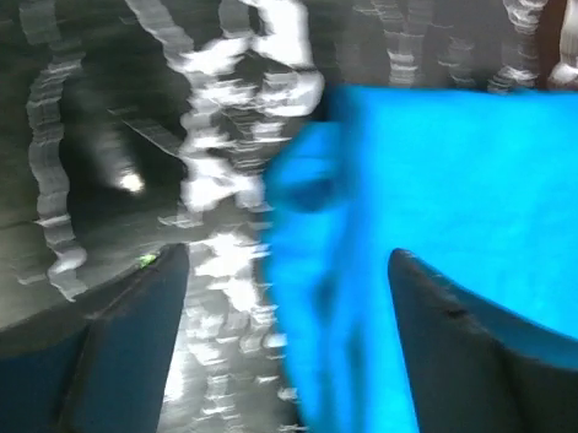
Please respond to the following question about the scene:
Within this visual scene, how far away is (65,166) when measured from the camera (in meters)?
0.17

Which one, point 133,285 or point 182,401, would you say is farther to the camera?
point 182,401

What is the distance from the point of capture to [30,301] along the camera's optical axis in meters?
0.17

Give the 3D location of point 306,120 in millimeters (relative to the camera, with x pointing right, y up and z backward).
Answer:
(8, 42, -208)

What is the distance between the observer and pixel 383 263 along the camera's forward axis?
0.671ft

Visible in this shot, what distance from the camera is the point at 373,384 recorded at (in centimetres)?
21.0

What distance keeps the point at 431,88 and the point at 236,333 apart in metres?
0.15

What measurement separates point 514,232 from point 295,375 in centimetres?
13.6

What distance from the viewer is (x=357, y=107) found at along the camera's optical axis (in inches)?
7.56

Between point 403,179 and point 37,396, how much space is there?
169 millimetres

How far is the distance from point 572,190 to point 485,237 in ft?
0.23

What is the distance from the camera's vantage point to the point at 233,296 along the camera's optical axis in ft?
0.69

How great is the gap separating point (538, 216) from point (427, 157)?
3.59 inches

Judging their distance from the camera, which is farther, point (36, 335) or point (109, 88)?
point (109, 88)

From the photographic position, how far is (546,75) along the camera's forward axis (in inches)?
10.72

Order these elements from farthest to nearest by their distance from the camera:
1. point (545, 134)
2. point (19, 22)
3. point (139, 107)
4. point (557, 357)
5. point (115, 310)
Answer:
point (545, 134) > point (139, 107) > point (19, 22) > point (115, 310) > point (557, 357)

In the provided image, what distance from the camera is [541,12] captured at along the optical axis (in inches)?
10.20

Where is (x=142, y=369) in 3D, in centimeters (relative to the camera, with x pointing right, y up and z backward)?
(-3.1, -3.3, -10.5)

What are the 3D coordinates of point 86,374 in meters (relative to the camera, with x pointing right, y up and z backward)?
(-0.032, -0.025, -0.077)

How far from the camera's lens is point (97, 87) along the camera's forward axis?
168 millimetres

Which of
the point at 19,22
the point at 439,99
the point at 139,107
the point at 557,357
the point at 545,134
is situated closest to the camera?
the point at 557,357

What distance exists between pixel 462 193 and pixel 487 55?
0.265 feet

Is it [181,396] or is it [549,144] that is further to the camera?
[549,144]
